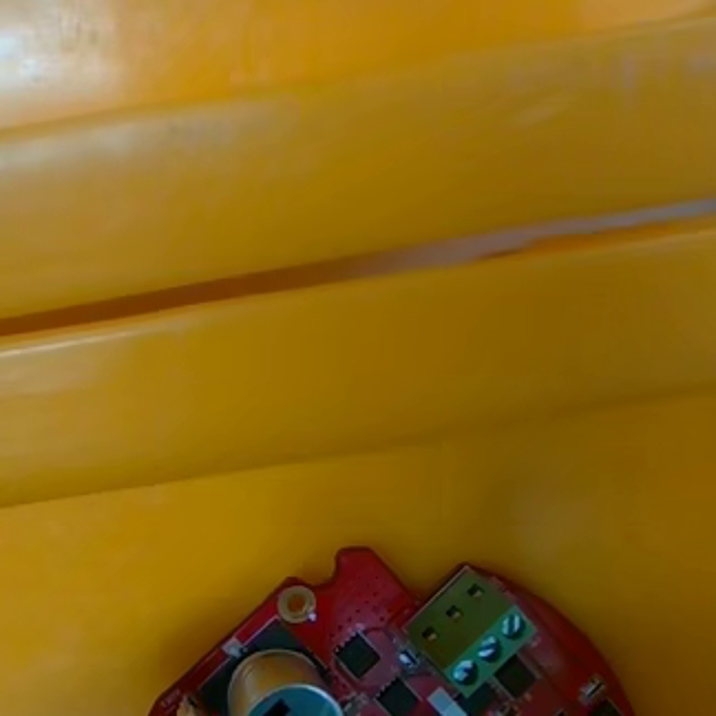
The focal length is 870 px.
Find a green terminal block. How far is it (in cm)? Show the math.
Pixel: (469, 628)
Edges: (435, 664), (505, 593)
Size in the image = √((505 - 435)² + (664 - 593)²) = 100 px
Physical size ≈ 1.6 cm
Depth = focal length · physical size / size in the image = 870 · 1.6 / 100 = 13.9 cm
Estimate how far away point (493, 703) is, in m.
0.147
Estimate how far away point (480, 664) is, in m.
0.132
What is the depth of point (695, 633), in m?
0.150
